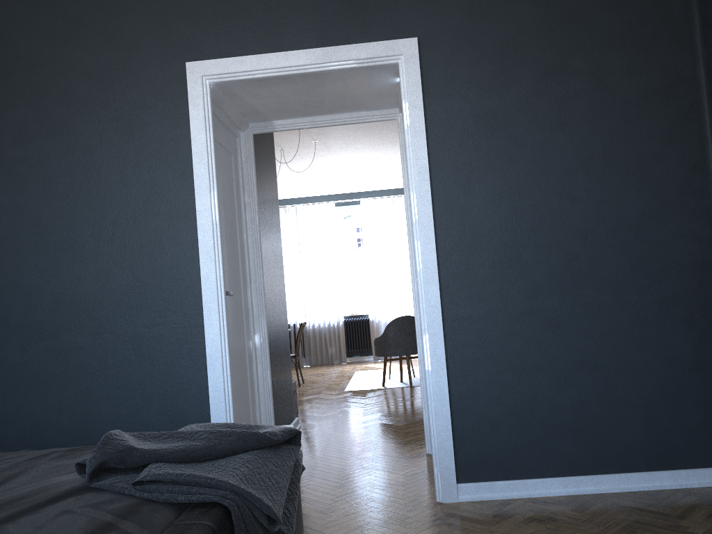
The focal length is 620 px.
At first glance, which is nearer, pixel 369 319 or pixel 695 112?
pixel 695 112

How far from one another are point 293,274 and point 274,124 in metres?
6.66

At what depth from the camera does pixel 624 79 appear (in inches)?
118

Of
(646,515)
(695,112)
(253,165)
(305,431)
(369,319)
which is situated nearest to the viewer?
(646,515)

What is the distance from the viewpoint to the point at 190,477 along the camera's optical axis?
140 cm

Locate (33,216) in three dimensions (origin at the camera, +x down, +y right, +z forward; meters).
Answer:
(-0.31, -1.66, 3.18)

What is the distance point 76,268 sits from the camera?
315 cm

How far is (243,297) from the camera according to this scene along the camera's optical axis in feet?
12.6

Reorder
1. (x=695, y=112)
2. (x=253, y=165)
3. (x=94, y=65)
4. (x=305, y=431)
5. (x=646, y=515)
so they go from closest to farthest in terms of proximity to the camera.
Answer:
(x=646, y=515) < (x=695, y=112) < (x=94, y=65) < (x=253, y=165) < (x=305, y=431)

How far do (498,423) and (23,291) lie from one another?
2.49m

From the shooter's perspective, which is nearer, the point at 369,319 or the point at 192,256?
the point at 192,256

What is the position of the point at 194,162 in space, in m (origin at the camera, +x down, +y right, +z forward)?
(-0.58, -0.81, 3.10)

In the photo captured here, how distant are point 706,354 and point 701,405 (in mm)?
242

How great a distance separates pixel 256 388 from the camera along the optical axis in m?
3.93

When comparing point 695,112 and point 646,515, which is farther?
point 695,112

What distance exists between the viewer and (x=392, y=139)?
7.70 m

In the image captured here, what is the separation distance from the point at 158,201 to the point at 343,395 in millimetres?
4108

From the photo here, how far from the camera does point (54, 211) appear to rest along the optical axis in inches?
125

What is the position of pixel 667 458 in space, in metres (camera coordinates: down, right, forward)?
(0.86, 1.48, 2.92)

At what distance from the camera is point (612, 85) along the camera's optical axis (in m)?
3.01

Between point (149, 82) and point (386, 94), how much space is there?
4.48 ft

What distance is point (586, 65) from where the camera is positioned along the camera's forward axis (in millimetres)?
3023

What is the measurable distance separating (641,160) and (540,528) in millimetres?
1774
